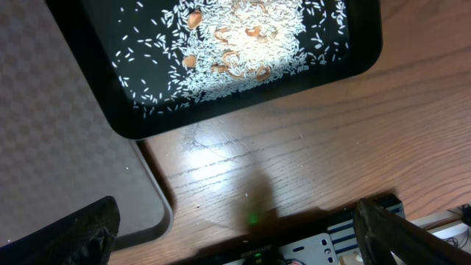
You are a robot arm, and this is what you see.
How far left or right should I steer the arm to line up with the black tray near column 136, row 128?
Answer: From here, 10.8 cm left.
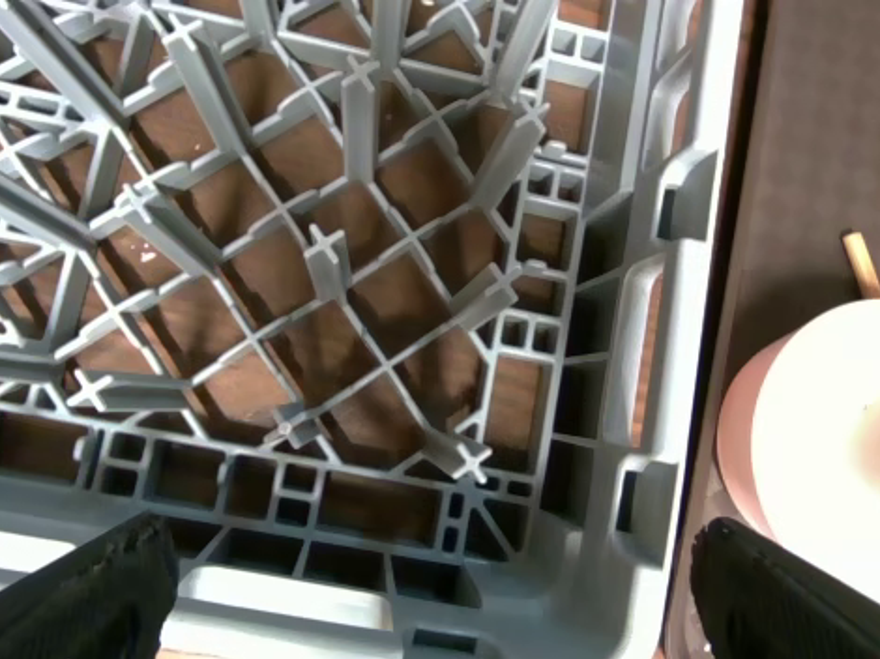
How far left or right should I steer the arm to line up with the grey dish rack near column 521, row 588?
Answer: From here, 3.5 cm right.
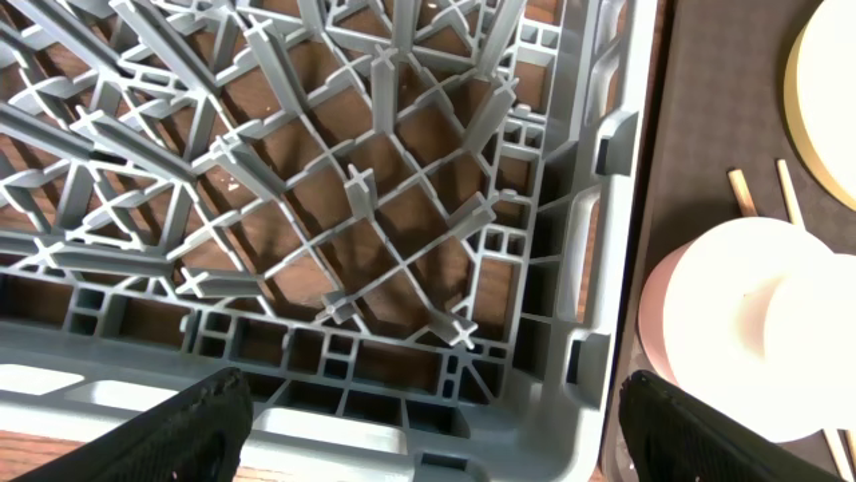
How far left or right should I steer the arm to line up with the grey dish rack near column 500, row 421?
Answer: From here, 3.6 cm right.
